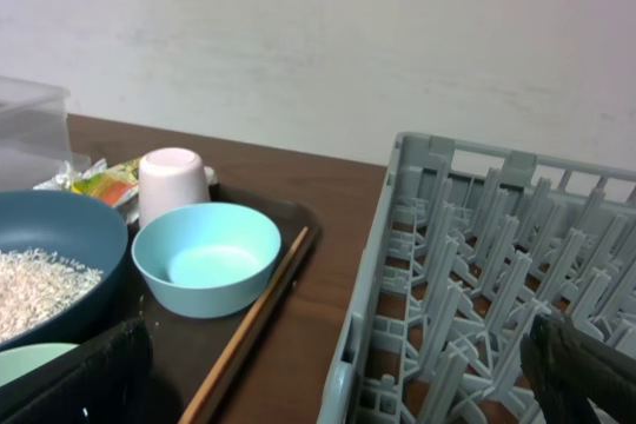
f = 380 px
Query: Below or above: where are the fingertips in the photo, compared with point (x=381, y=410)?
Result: above
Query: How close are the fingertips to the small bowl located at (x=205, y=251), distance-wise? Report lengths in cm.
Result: 30.1 cm
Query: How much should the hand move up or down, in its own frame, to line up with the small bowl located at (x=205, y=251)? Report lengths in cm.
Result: down by 11.9 cm
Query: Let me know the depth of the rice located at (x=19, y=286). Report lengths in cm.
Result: 30.1 cm
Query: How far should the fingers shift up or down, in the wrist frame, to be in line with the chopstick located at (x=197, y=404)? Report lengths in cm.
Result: down by 13.8 cm
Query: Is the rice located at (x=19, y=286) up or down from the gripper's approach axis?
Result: down
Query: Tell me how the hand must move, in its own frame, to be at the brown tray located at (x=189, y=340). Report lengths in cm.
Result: left by 10.6 cm, down by 13.4 cm and forward by 14.4 cm
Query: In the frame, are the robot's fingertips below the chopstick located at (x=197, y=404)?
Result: no
